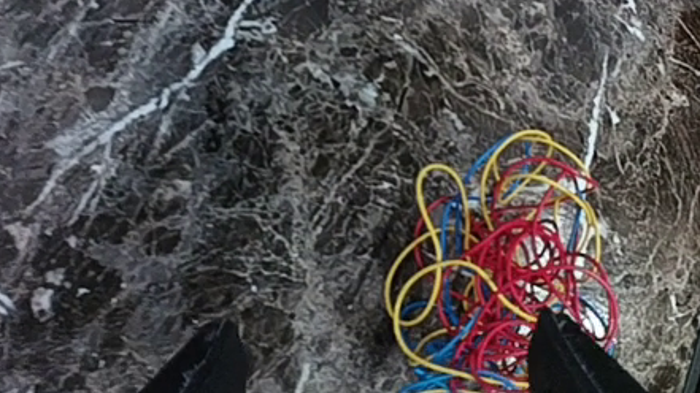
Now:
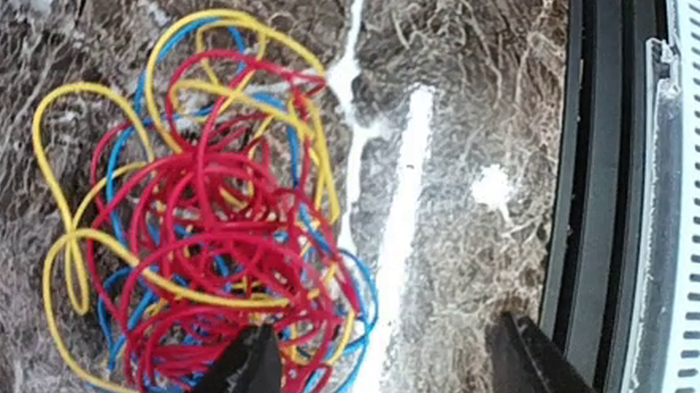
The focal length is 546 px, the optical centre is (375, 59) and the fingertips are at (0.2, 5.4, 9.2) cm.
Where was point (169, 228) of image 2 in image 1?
[508, 267]
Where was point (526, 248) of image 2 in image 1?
[683, 330]
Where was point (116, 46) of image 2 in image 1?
[426, 140]
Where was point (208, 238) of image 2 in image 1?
[531, 276]
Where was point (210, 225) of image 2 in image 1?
[532, 269]
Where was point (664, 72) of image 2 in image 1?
out of view
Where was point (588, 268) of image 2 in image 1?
out of view
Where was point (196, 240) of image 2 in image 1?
[520, 275]
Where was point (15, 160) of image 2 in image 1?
[337, 211]
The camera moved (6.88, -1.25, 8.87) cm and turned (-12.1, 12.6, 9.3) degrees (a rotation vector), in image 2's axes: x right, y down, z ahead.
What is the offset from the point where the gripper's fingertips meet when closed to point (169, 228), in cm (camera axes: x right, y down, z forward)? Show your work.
Match in image 1: (508, 267)
Lens distortion: too large to triangulate
Depth ≈ 13.1 cm
Right of the camera ≈ -5.4 cm
Down from the camera ≈ 4.4 cm
From the fingertips = (right, down, depth) − fingertips = (-5.4, 4.4, 13.1) − (0.2, 5.4, 9.2) = (-5.6, -1.0, 3.9) cm
Would the fingertips close on that exact spot? no
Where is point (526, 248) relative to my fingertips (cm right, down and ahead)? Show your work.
Match in image 1: (683, 330)
Lens distortion: too large to triangulate
Depth ≈ 22.9 cm
Right of the camera ≈ 6.8 cm
Down from the camera ≈ 8.5 cm
From the fingertips = (right, down, depth) − fingertips = (6.8, 8.5, 22.9) − (0.2, 5.4, 9.2) = (6.6, 3.1, 13.7) cm
Would the fingertips close on that exact spot? no
